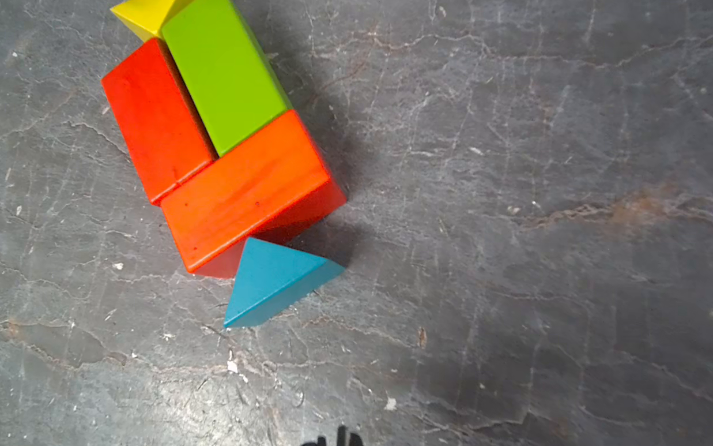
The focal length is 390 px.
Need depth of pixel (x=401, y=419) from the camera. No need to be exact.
Around 5 inches.
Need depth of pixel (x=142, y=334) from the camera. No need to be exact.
Around 6 inches.
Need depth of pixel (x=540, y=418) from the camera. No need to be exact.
Around 5 inches.
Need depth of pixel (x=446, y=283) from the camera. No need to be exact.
Around 6 inches.
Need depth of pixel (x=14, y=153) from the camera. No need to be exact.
Around 8 inches.
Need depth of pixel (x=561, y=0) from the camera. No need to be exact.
Around 6 inches.
